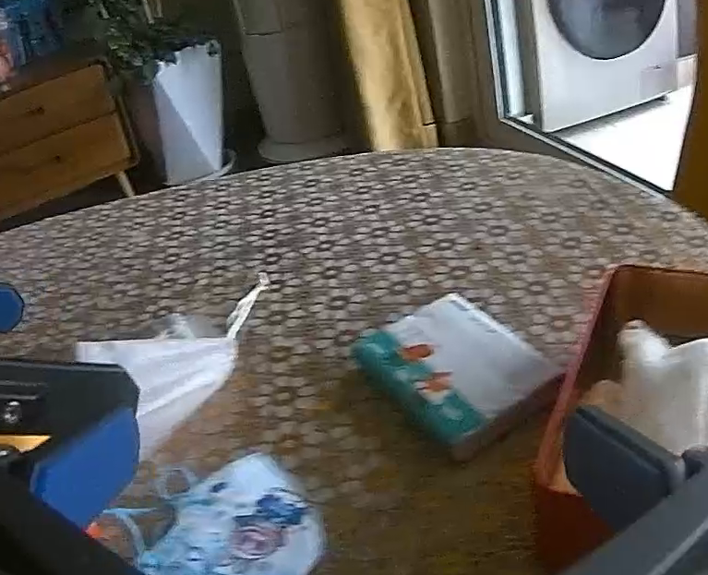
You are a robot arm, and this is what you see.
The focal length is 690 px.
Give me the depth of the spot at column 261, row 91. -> 6.4 feet
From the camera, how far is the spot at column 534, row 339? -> 1.5 feet
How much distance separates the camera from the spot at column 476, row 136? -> 6.0 feet
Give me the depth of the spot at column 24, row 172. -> 5.7 feet
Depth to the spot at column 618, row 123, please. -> 6.5 feet
